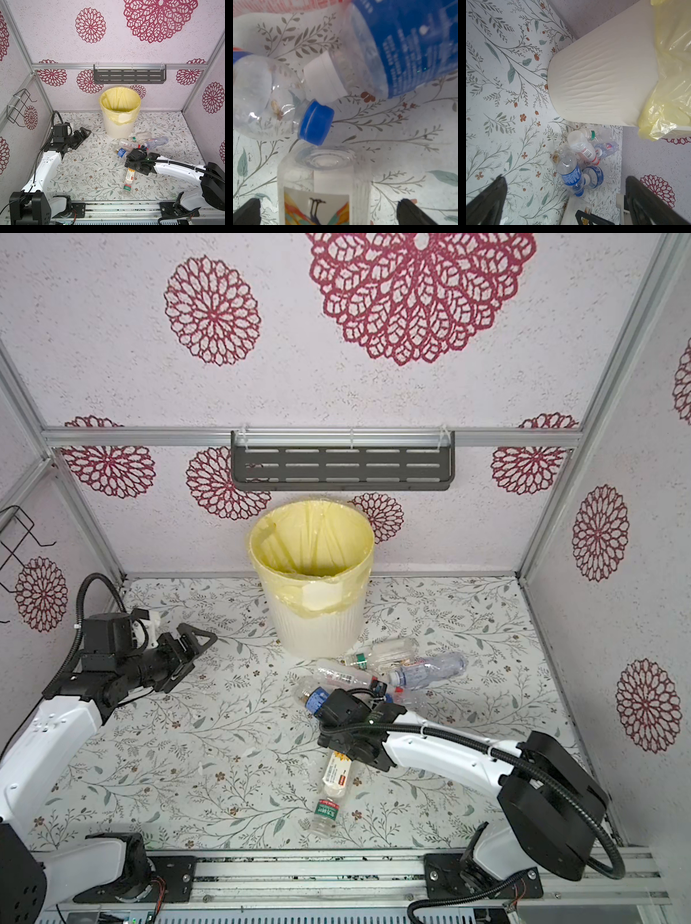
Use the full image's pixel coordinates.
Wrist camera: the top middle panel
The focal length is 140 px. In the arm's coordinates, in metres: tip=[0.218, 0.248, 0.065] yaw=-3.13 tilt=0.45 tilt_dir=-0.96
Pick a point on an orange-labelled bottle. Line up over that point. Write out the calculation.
Orange-labelled bottle: at (319, 200)
Going straight down, the gripper lands at: (329, 207)
Offset right in the picture ≈ 0.000 m
Offset up in the picture ≈ 0.015 m
Picture right, in the arm's axes = (cos(yaw), sin(yaw)) = (cos(-3.13), sin(-3.13)) = (-1.000, -0.012)
Picture up, in the arm's axes = (-sin(yaw), cos(yaw)) = (0.012, -1.000)
Move = offset right × picture right + offset up × picture up = 0.000 × (-1.000, -0.012) + 0.015 × (0.012, -1.000) = (0.000, -0.015) m
Goal = tip + move = (0.218, 0.248) + (0.000, -0.015) = (0.218, 0.233) m
Length of the move = √(0.000² + (-0.015)²) = 0.015 m
Lined up before moving (within 0.02 m)? 0.015 < 0.02, so yes
